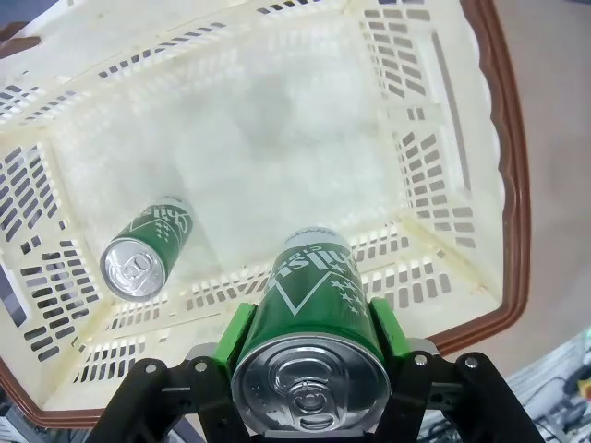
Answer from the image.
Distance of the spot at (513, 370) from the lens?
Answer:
0.47 meters
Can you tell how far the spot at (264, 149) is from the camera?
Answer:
0.33 meters
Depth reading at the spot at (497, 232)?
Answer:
0.17 meters
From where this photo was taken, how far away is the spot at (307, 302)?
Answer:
0.12 meters
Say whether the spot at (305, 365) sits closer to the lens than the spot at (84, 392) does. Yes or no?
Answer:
yes
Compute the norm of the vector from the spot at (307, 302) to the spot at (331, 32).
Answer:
0.29 meters
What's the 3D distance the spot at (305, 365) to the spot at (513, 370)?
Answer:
0.58 meters
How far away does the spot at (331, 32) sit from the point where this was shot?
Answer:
0.30 meters
